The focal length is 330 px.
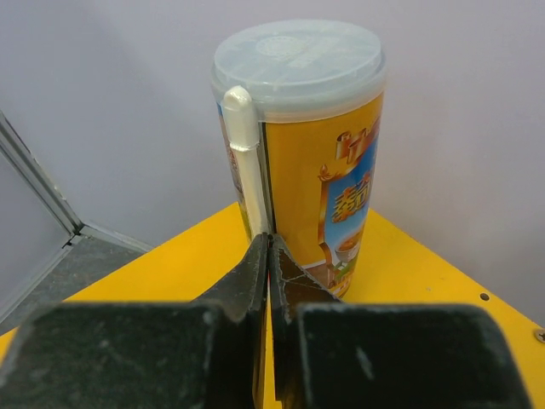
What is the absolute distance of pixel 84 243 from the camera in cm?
72.3

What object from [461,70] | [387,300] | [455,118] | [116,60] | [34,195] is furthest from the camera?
[34,195]

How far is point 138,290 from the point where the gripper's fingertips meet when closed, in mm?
118

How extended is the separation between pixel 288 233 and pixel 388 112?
190 millimetres

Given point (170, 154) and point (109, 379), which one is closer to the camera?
point (109, 379)

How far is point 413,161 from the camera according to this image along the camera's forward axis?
310 mm

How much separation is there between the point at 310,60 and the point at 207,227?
0.17m

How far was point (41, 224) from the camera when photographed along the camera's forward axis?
0.72 metres

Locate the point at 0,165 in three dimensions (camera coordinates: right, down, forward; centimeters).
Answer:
(-51.2, -7.5, 61.9)

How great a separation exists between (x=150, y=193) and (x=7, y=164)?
32.3 centimetres

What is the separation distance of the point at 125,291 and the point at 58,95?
38.8 cm

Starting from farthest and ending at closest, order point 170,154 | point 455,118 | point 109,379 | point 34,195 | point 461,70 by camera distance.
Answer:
point 34,195, point 170,154, point 455,118, point 461,70, point 109,379

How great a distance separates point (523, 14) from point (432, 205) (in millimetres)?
178

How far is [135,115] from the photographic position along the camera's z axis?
42.2 cm

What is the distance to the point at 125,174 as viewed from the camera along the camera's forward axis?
1.758 ft

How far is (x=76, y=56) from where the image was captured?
0.40 m

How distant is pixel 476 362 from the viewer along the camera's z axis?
0.102 ft

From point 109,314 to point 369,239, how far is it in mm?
219

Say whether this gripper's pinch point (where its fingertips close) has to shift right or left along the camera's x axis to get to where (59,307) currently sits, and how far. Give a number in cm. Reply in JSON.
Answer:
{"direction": "left", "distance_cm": 2.1}

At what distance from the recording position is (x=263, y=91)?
103mm

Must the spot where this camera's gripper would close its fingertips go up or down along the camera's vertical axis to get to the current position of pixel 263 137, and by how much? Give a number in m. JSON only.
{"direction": "up", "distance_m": 0.040}

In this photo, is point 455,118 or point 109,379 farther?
point 455,118

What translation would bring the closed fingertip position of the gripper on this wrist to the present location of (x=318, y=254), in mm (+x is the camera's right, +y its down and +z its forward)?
(24, 7, 10)

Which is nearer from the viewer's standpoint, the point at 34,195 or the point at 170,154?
the point at 170,154

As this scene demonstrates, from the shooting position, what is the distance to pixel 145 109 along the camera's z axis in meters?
0.41

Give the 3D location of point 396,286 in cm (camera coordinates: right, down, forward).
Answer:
(7.8, 5.1, 20.8)

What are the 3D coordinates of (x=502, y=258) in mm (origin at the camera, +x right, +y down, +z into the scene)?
(238, 55, 339)
